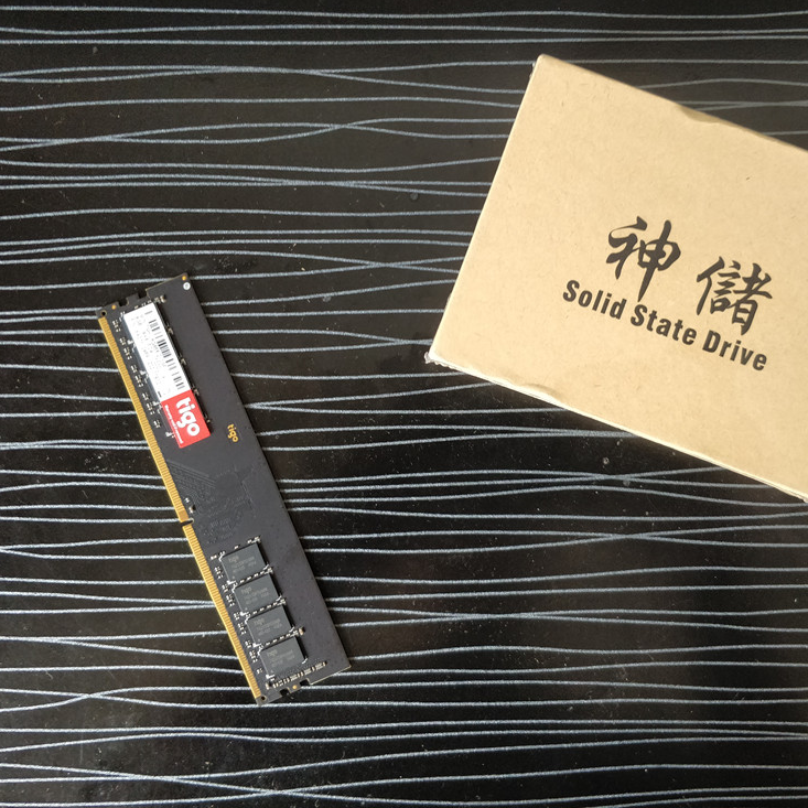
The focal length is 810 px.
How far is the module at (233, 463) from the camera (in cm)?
25.5
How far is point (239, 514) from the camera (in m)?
0.253
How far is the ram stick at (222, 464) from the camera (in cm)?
25.5
